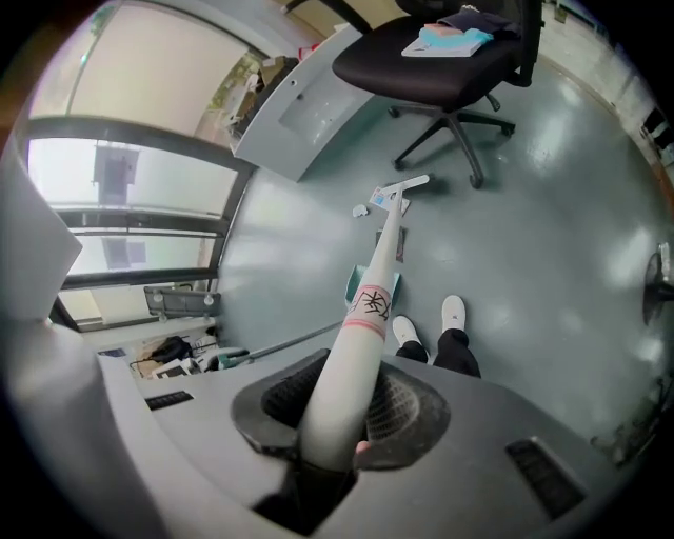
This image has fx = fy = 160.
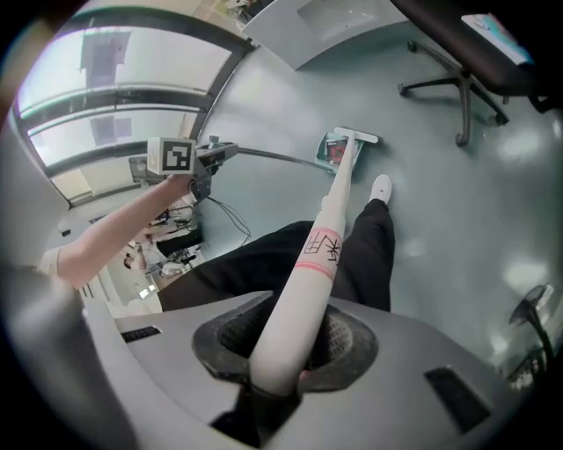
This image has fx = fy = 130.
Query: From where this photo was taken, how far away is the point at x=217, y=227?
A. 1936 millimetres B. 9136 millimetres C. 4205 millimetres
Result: A
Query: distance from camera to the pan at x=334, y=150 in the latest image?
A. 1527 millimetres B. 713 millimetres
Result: B
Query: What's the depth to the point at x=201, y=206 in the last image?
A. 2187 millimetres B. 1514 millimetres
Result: A
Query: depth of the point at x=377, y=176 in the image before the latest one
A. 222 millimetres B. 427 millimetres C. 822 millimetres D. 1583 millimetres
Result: C
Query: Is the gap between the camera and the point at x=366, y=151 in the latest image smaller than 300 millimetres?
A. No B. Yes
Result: A
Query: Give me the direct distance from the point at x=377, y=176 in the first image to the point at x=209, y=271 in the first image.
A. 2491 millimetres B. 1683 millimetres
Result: A
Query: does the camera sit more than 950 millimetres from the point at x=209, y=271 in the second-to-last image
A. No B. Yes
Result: B
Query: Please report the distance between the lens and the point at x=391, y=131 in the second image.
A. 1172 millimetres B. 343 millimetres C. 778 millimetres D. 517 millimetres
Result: D
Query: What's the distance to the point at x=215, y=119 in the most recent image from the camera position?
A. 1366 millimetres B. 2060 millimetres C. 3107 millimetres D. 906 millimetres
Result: A
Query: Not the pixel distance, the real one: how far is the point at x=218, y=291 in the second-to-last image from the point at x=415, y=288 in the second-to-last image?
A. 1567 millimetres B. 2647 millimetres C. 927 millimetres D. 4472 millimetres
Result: B
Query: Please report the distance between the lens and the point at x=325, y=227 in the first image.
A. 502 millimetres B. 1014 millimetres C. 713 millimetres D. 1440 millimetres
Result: B
